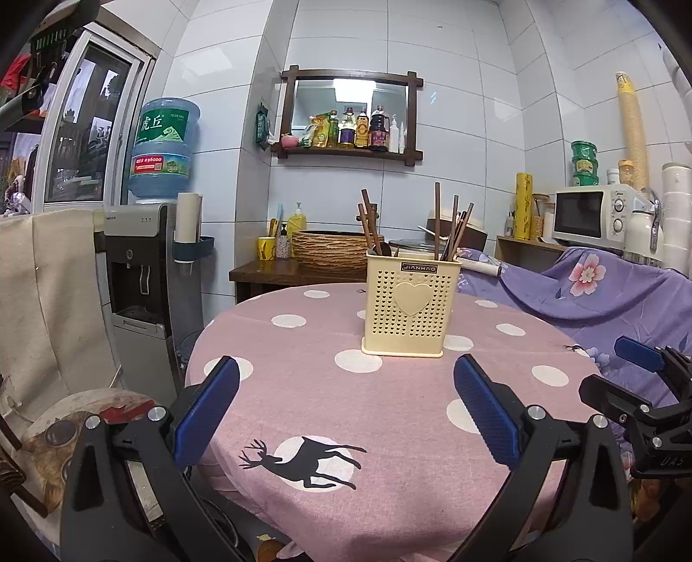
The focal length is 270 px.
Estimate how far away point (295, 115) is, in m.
1.248
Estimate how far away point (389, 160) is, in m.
1.277
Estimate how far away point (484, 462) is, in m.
0.182
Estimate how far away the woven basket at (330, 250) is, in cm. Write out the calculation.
Physical span ≈ 14.0 cm
Edge pixels: (328, 269), (329, 231)
Span in the image = √((329 − 328)² + (269 − 231)²) = 38 px
Depth = focal length × physical span / span in the image = 270 × 14.0 / 38 = 99.5 cm
